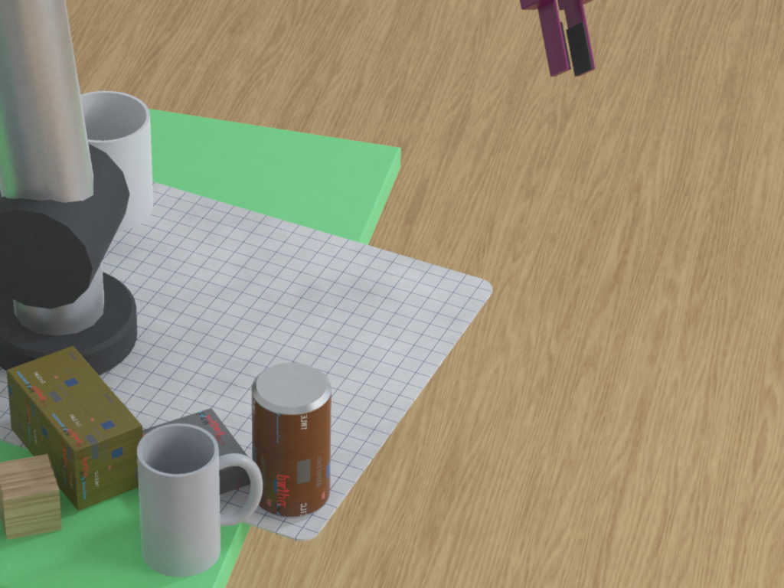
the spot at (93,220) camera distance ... 2.29 m
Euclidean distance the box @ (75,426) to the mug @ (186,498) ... 0.15 m
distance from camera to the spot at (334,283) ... 2.49 m
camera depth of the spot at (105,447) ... 2.21 m
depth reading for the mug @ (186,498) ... 2.12 m
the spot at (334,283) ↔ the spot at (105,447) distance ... 0.37 m
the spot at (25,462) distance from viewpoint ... 2.21 m
